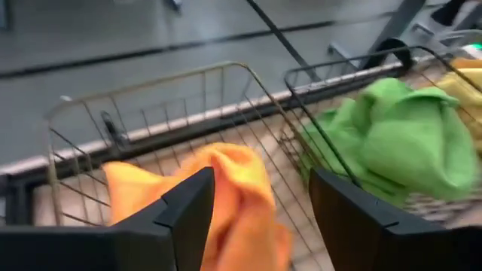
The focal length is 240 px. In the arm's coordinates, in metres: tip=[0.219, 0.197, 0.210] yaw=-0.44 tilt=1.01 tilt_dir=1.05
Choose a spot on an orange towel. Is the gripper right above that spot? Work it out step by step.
Orange towel: at (248, 243)
Spot straight below the gripper: (236, 250)
Gap right in the image ~ 0.010 m
Gap up in the image ~ 0.006 m
Image right, in the arm's axes = (cos(yaw), sin(yaw)) = (cos(-0.44), sin(-0.44)) = (0.905, -0.426)
Image up, in the arm's axes = (-sin(yaw), cos(yaw)) = (0.426, 0.905)
Move = gap right * image right + gap up * image up = 0.010 * (0.905, -0.426) + 0.006 * (0.426, 0.905) = (0.012, 0.001) m
Goal = tip + move = (0.219, 0.197) + (0.012, 0.001) = (0.231, 0.198) m
Length of the move = sqrt(0.012**2 + 0.001**2) = 0.012 m
Lined up (within 0.02 m)? 0.012 < 0.02, so yes
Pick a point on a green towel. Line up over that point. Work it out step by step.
Green towel: at (397, 132)
Spot straight below the gripper: (236, 250)
Gap right in the image ~ 0.181 m
Gap up in the image ~ 0.123 m
Image right, in the arm's axes = (cos(yaw), sin(yaw)) = (cos(-0.44), sin(-0.44)) = (0.905, -0.426)
Image up, in the arm's axes = (-sin(yaw), cos(yaw)) = (0.426, 0.905)
Move = gap right * image right + gap up * image up = 0.181 * (0.905, -0.426) + 0.123 * (0.426, 0.905) = (0.216, 0.034) m
Goal = tip + move = (0.219, 0.197) + (0.216, 0.034) = (0.435, 0.231) m
Length of the move = sqrt(0.216**2 + 0.034**2) = 0.219 m
Lined up before the move (within 0.02 m)? 0.219 >= 0.02, so no
